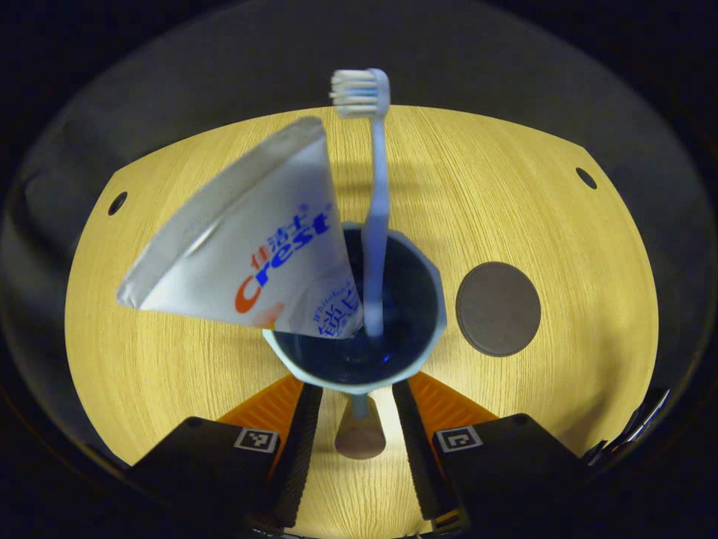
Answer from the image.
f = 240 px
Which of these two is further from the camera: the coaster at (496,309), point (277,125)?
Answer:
point (277,125)
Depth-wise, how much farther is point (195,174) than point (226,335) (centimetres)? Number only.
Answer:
8.3
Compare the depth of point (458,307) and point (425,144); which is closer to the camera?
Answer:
point (458,307)
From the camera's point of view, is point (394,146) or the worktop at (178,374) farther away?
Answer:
point (394,146)
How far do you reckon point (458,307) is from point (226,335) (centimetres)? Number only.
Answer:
21.3
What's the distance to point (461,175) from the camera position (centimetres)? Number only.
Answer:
25.3
